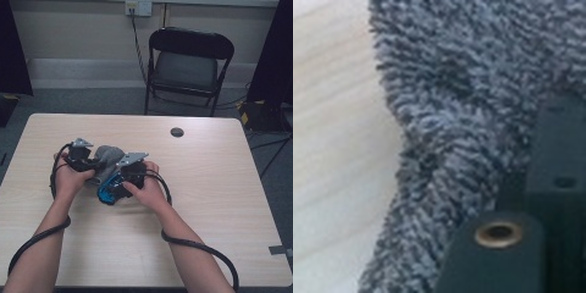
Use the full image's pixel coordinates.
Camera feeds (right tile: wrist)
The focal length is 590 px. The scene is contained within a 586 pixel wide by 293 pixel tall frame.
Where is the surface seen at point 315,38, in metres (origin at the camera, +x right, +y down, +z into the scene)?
(-0.035, -0.032, 0.181)

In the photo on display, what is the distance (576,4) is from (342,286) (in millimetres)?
93

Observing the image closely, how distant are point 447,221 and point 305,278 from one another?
0.238ft

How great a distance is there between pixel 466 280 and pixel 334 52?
13.0cm

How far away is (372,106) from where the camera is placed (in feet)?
0.56

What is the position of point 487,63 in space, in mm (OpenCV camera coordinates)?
(7, -13, 89)

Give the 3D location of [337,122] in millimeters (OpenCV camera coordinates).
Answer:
(-26, -7, 168)

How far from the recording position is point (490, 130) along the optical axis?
0.09m

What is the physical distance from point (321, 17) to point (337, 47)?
1.3cm

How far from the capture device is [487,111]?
0.09m

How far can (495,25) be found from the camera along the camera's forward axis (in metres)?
0.09

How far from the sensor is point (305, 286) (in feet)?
0.48

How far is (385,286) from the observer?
0.09 meters

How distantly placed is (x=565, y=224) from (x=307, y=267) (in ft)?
0.31

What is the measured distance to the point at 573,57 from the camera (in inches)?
3.24

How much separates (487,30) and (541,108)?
0.02m

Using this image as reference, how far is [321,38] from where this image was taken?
0.18 meters

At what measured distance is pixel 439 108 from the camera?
91 mm
